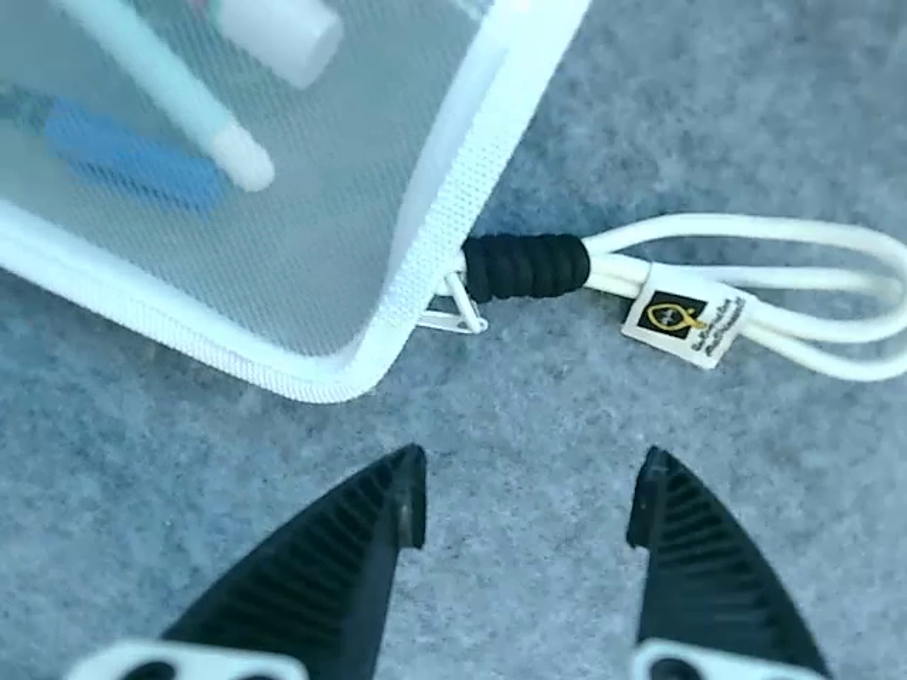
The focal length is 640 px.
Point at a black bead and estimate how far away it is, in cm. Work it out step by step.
Pixel: (525, 265)
Endpoints: (467, 269), (590, 260)
Span in pixels = sqrt((590 - 467)**2 + (269 - 260)**2) = 123 px
Actual span ~ 3.4 cm
Depth = focal length * actual span / span in pixels = 640 * 3.4 / 123 = 17.7 cm
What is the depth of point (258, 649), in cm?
7.8
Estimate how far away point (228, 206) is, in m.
0.169
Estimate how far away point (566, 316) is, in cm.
18.6
